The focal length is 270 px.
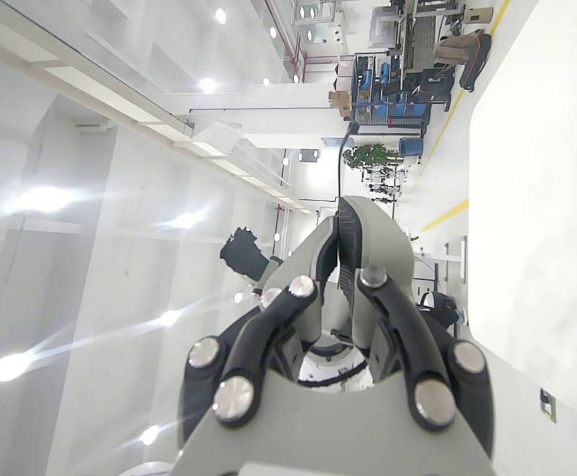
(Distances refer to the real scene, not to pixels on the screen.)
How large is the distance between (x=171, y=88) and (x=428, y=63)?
432.5 centimetres

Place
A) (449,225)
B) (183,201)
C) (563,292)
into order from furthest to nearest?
1. (183,201)
2. (449,225)
3. (563,292)

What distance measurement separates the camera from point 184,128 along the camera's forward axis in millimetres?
4490

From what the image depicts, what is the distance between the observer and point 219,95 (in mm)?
5049

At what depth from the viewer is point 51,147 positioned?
387.6 centimetres

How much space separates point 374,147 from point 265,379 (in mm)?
6135

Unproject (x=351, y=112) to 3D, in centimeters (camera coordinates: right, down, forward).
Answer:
(118.6, -235.3, 457.1)

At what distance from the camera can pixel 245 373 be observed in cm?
7.7

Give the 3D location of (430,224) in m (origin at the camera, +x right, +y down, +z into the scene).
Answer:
(2.206, -0.206, 3.710)

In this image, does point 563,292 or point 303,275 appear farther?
point 563,292

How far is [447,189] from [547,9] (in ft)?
10.731

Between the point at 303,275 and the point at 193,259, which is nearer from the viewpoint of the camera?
the point at 303,275

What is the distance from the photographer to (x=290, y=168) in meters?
7.700

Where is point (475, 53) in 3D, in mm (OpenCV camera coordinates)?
(1829, -1812, 2123)

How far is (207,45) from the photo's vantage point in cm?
518.8

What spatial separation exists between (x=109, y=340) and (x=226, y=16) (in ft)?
20.151

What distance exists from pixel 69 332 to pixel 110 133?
2.667 m

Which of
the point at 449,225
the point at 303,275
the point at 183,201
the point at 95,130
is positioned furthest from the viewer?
the point at 183,201

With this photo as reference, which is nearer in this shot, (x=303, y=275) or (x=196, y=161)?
(x=303, y=275)

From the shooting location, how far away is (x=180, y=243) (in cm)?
536.7

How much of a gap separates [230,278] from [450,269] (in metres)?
5.140

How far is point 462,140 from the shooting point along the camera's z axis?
8.792ft

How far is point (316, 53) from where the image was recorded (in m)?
6.602
